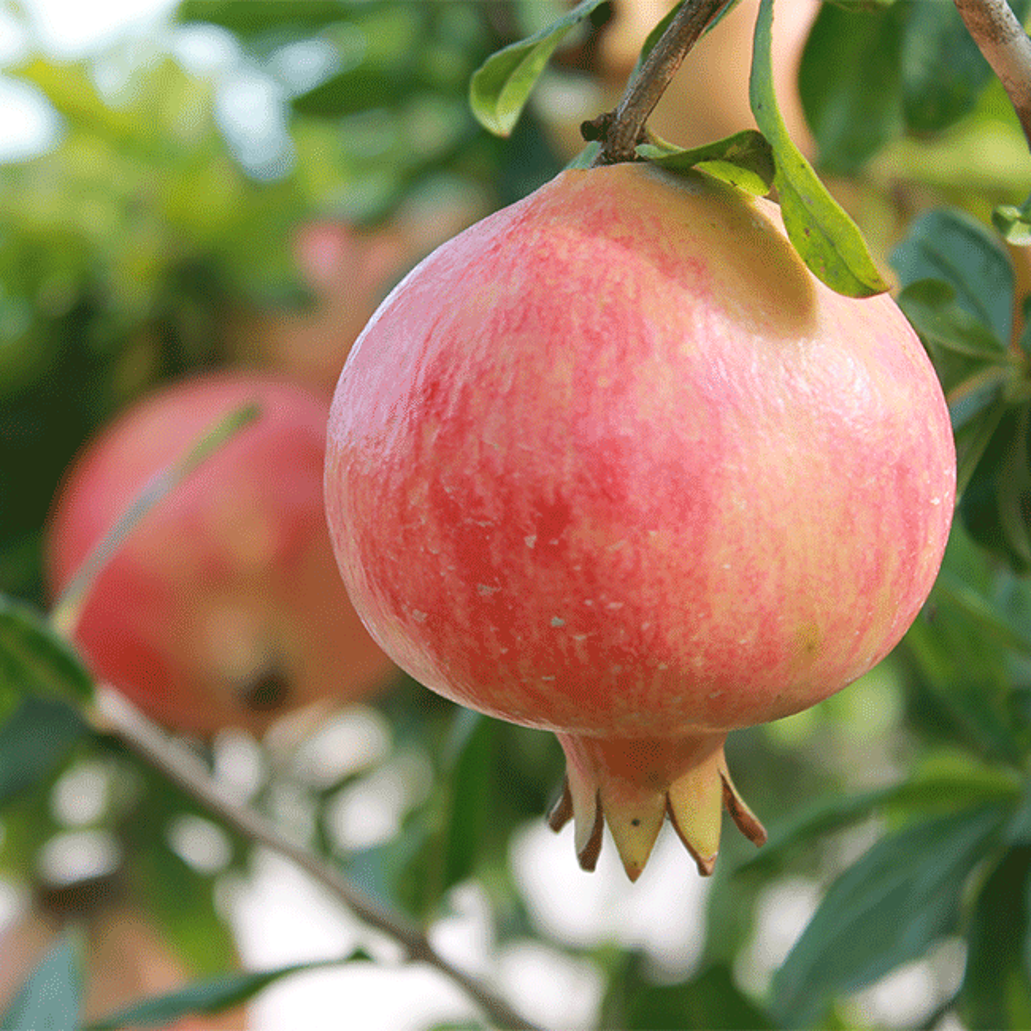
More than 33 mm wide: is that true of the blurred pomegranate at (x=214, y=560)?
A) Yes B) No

A

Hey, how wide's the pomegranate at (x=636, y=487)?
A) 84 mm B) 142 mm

A

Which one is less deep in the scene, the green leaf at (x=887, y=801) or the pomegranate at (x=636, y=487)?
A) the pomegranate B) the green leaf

A

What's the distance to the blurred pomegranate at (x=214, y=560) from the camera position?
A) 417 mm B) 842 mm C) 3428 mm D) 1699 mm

A

